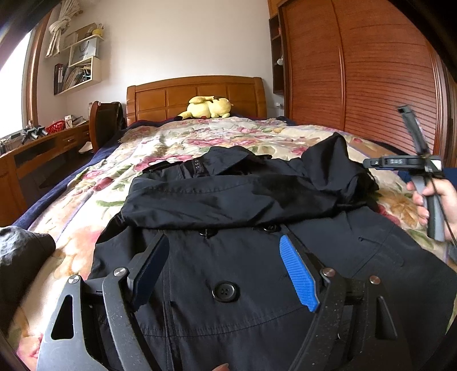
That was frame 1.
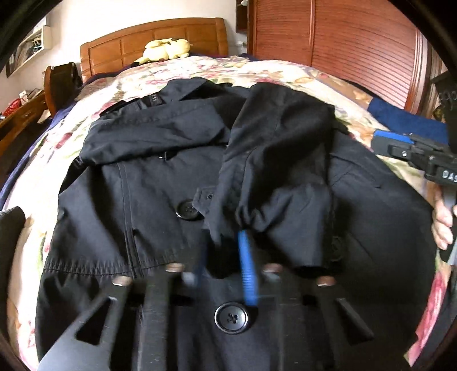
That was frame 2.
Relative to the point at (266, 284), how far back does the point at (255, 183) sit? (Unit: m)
0.06

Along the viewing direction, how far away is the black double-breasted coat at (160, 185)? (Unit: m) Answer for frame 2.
0.17

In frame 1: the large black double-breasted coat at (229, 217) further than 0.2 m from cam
Yes.

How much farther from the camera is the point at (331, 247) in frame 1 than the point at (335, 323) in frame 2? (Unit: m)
0.15

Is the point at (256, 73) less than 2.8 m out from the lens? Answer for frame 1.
Yes.

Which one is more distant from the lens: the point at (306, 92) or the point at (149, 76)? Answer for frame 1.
point at (149, 76)

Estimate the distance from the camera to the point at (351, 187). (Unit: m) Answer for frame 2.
0.16

